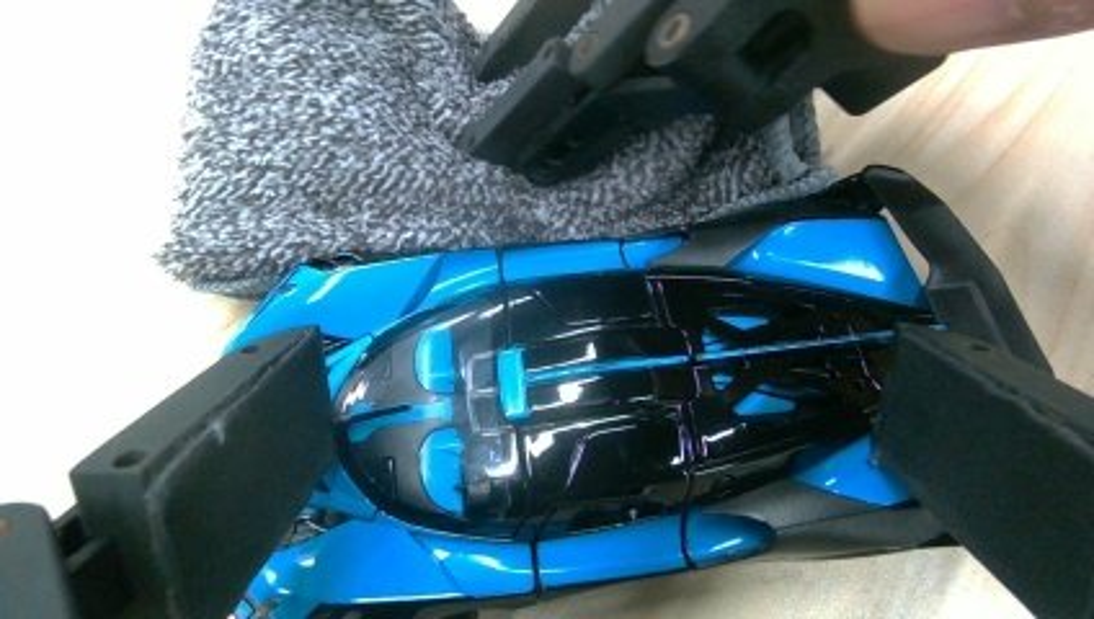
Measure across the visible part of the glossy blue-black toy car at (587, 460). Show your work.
Actual span: about 6.0 cm
Edges: (557, 246), (604, 581)
Span in pixels = sqrt((604 - 557)^2 + (581 - 246)^2) = 338 px
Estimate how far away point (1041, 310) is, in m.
0.134
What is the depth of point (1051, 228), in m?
0.145
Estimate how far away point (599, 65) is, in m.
0.090
